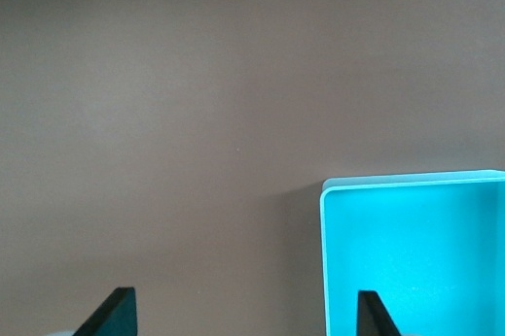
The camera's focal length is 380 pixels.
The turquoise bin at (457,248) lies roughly 398 millimeters from the fingertips.
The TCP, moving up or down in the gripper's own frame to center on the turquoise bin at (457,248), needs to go 86 millimeters down.
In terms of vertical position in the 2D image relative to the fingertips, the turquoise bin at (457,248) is further up.
